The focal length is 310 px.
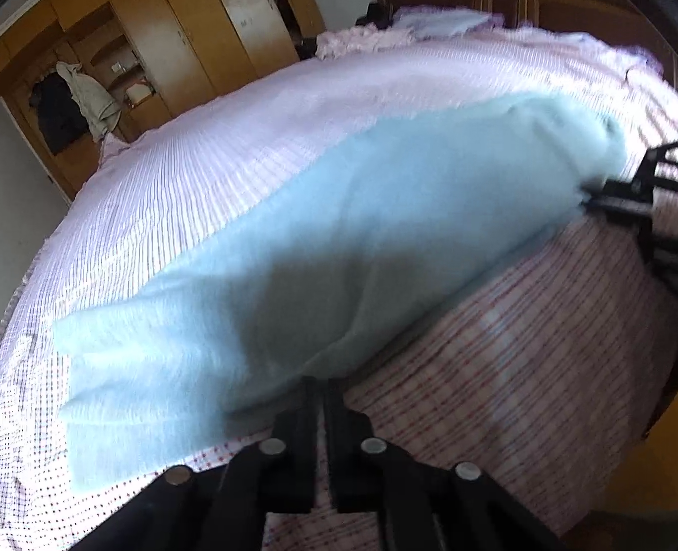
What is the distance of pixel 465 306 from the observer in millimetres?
135

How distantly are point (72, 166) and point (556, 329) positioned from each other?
11.482 feet

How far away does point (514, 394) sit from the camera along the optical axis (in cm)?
10.4

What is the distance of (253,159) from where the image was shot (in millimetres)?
330

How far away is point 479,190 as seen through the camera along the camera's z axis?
18.4cm

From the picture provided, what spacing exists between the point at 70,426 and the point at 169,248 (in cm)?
17.4

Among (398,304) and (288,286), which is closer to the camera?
(398,304)

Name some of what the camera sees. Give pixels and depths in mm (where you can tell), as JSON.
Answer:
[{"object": "pale striped sheet", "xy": [210, 141], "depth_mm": 487}, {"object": "wooden wardrobe", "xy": [168, 28]}, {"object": "red-checked cover", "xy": [526, 346], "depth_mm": 114}]

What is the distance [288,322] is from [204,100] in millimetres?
2641

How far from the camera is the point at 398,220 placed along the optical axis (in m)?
0.179

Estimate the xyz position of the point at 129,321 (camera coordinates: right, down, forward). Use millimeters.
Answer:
(-122, 24, 147)

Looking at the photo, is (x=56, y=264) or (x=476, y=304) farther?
(x=56, y=264)

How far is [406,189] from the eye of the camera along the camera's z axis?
0.199 metres

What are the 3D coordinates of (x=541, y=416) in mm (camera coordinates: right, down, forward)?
(84, 54, 94)

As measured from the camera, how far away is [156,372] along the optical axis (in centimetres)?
13.9

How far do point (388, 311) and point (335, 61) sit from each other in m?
1.106

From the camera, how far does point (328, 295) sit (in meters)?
0.159

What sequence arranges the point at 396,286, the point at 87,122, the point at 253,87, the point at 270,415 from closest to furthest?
1. the point at 270,415
2. the point at 396,286
3. the point at 253,87
4. the point at 87,122
